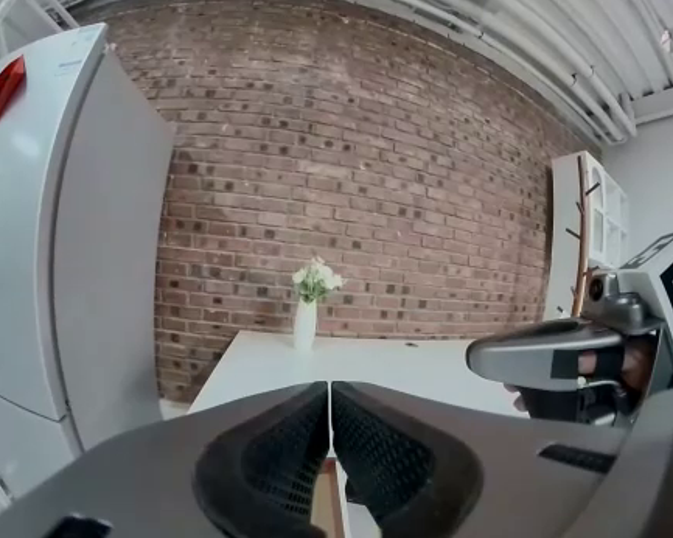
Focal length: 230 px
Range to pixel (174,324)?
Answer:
It's roughly 86.6 centimetres from the lens.
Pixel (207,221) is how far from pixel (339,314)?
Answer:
Approximately 68.2 centimetres.
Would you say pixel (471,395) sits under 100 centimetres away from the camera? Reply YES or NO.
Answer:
YES
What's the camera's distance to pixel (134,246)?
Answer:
It's about 62.0 centimetres away.
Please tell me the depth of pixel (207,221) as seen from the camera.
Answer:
Around 87.1 centimetres.
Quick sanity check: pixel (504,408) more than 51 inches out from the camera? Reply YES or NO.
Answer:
NO
